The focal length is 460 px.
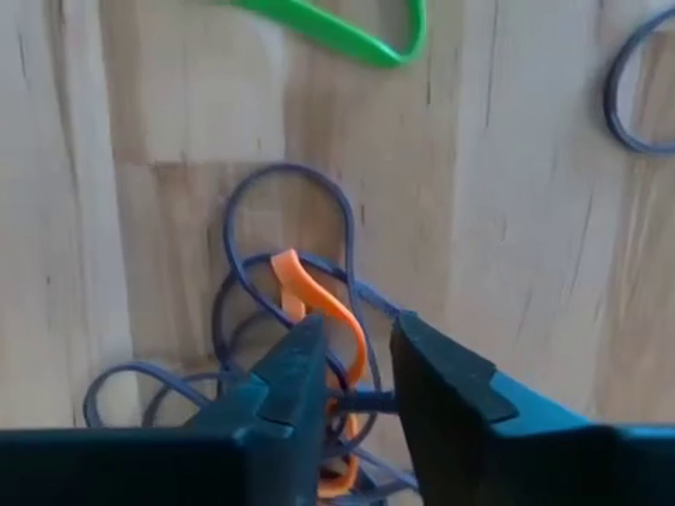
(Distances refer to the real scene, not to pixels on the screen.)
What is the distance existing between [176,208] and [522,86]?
0.09 metres

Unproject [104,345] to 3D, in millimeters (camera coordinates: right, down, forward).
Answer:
(-65, 26, 125)

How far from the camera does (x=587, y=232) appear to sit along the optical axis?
12.2 centimetres

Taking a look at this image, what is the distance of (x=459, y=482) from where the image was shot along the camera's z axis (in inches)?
2.64

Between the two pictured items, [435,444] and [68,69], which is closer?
[435,444]

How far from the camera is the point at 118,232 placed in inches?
4.65

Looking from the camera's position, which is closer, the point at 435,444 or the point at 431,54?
the point at 435,444

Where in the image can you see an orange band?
(315, 298)

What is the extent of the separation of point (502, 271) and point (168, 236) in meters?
0.09

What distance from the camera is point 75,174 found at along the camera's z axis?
4.50 inches

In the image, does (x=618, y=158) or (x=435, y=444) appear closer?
(x=435, y=444)

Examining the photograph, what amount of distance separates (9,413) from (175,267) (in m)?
0.07

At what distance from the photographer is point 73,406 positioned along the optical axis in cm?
12.9

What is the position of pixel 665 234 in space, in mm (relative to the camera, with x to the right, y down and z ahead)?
(87, -5, 123)

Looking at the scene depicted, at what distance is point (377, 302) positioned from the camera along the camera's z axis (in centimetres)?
12.4

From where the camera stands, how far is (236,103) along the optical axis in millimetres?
112

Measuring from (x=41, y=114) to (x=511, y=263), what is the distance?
0.13 metres

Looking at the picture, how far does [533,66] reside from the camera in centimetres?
11.2
